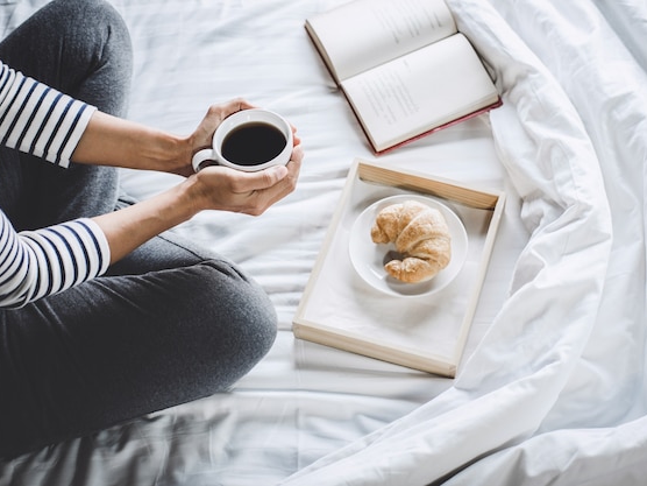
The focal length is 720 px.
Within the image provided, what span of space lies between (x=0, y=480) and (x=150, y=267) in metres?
0.30

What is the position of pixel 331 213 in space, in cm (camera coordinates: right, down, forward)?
(1, -4, 108)

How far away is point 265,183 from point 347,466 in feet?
1.07

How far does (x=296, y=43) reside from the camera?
1256mm

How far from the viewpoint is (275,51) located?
124 centimetres

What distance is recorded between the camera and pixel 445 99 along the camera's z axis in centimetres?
114

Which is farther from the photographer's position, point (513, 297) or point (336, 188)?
point (336, 188)

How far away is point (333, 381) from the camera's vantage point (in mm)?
937

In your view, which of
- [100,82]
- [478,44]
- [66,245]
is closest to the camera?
[66,245]

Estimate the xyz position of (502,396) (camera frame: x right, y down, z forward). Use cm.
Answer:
(20, 17, 79)

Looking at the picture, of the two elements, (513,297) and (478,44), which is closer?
(513,297)

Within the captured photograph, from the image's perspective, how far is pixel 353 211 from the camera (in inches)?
42.8

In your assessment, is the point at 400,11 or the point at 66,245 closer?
the point at 66,245

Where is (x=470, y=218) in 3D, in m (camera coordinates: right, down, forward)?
(0.22, -0.04, 1.06)

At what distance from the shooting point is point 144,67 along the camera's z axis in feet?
4.07

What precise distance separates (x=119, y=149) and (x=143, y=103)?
0.28 meters

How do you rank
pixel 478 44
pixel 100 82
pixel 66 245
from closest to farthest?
pixel 66 245, pixel 100 82, pixel 478 44

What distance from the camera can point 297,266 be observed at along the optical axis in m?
1.03

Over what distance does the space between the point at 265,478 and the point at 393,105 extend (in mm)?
597

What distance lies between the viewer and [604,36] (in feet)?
3.51

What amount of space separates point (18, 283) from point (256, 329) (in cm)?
28

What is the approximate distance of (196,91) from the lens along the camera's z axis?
1211 mm

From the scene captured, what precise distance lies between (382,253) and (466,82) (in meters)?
0.33
